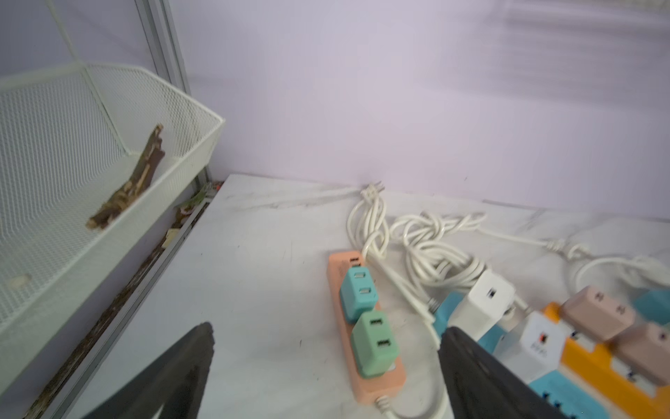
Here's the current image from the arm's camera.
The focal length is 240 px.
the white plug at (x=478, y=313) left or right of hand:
right
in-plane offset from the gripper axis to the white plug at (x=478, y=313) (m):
0.150 to the right / 0.109 down
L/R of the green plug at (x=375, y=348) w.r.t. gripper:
right
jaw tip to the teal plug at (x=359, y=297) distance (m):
0.149
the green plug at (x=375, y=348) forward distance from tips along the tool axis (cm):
6.8
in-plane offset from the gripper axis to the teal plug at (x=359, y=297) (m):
0.030 to the right / 0.096 down
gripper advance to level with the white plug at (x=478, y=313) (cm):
10.3
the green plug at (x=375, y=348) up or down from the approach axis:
down
